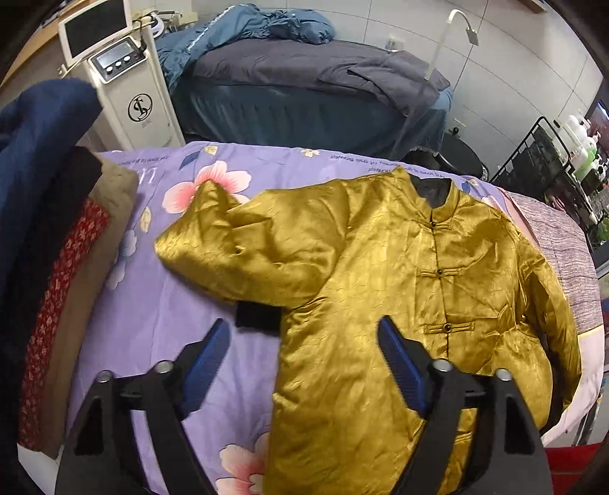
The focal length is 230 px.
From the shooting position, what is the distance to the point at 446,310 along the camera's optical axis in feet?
0.963

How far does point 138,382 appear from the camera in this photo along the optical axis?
6.1 cm

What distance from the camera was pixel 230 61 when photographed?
773mm

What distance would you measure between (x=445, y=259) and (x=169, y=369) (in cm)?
38.6

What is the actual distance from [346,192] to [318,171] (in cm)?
8.9

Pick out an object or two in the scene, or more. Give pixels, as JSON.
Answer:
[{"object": "white machine", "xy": [126, 76]}]

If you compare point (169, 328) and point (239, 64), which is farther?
point (239, 64)

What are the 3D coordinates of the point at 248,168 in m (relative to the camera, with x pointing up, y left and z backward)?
(0.162, 0.104, -0.408)

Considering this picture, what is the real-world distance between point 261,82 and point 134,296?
950 mm

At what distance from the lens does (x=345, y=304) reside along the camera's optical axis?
28.6 centimetres

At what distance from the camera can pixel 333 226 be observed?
1.089 ft

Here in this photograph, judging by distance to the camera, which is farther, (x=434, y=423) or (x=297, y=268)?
(x=297, y=268)

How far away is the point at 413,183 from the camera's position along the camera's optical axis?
396 millimetres

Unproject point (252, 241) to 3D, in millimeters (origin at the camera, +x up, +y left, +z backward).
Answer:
(16, 63, -277)

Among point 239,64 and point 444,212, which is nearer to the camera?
point 444,212

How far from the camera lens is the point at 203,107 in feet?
3.595

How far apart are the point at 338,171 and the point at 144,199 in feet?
1.243

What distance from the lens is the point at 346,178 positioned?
413 millimetres
